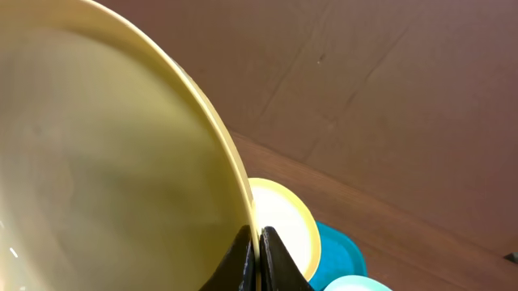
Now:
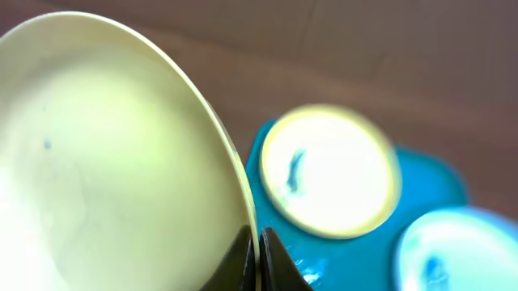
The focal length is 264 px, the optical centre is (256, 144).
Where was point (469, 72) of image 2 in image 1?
[378, 165]
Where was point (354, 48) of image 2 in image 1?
[299, 132]
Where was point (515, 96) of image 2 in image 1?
[407, 189]
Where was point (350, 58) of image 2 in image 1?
[295, 139]
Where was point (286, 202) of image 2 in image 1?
hidden
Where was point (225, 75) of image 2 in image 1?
hidden
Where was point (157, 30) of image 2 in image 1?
hidden
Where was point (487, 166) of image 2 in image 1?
[389, 242]
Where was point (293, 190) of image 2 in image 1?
hidden
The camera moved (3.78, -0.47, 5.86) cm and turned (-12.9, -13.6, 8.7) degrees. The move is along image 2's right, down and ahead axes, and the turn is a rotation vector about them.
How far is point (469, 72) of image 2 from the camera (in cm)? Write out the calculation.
Match in image 1: (378, 165)
Lens distortion: small
Corrected for the turn = (378, 165) rotated by (12.9, 13.6, -8.7) degrees = (466, 76)
Shift in y = 76 − 72 = 4 px, too small to triangulate
Depth ≈ 46.1 cm
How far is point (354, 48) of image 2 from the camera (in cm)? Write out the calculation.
Match in image 1: (299, 132)
Lens distortion: small
Corrected for the turn = (299, 132) rotated by (12.9, 13.6, -8.7) degrees = (363, 55)
Shift in x = 363 − 354 = 9 px, too small to triangulate
Depth ≈ 46.9 cm
